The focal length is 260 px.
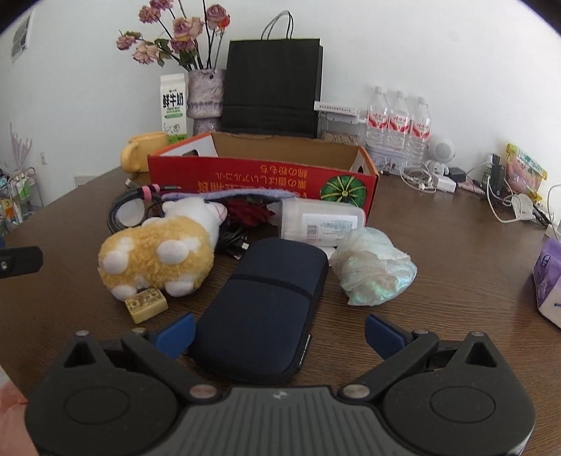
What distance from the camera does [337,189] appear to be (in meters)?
0.317

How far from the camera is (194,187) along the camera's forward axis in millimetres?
354

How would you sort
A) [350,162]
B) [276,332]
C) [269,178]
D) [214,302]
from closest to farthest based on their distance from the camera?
1. [276,332]
2. [214,302]
3. [269,178]
4. [350,162]

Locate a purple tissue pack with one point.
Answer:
(547, 274)

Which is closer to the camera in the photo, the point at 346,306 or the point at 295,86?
the point at 346,306

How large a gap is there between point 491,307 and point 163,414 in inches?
12.14

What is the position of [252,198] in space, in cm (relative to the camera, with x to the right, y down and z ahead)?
(-3.0, -5.9, 27.4)

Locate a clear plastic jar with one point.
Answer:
(321,224)

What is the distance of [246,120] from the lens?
64.0cm

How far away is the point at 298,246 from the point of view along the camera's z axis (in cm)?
23.5

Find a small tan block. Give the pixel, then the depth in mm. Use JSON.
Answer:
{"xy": [145, 304], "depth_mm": 182}

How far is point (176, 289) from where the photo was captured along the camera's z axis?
192 mm

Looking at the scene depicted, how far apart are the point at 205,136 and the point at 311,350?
0.491 metres

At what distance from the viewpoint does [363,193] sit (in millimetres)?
313

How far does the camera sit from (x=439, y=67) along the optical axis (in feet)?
1.646

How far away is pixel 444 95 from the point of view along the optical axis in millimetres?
544

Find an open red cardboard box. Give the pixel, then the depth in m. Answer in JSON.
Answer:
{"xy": [263, 180], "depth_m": 0.329}

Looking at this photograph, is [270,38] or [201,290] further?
[270,38]

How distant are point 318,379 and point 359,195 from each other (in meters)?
0.235

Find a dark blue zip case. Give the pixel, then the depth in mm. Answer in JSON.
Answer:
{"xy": [266, 309], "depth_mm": 170}

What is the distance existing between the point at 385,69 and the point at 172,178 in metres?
0.646

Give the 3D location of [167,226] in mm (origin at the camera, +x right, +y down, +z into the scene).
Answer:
(-88, -21, 190)

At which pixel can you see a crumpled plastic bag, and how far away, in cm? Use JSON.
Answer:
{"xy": [375, 266], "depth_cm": 18.7}
